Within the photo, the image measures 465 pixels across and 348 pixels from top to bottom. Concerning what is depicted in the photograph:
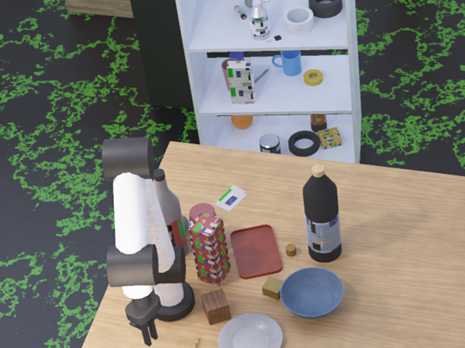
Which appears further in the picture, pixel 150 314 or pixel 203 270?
pixel 203 270

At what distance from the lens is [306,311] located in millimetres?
3535

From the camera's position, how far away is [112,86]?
216.74 inches

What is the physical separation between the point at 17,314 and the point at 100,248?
0.384 m

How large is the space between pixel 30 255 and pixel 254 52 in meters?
1.290

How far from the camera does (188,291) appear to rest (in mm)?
3583

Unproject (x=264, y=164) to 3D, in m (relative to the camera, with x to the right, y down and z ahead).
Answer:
(0.091, -0.028, 3.926)

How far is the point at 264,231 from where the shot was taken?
12.280 feet

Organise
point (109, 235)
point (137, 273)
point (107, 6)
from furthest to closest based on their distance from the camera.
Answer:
point (107, 6)
point (109, 235)
point (137, 273)

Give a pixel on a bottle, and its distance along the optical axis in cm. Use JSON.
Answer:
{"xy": [322, 217], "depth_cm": 352.0}

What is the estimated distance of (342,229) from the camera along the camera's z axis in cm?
372.3

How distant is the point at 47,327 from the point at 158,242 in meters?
1.469

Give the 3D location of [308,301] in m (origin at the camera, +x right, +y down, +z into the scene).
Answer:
(0.195, 0.327, 3.558)

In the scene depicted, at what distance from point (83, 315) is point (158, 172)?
4.303 ft

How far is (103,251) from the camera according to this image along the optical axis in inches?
192.60

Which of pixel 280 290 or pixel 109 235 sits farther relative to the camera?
pixel 109 235

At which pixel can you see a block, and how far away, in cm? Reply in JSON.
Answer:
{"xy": [216, 307], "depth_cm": 350.7}

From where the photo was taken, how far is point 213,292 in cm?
354.1

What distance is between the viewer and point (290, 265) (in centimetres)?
365.3
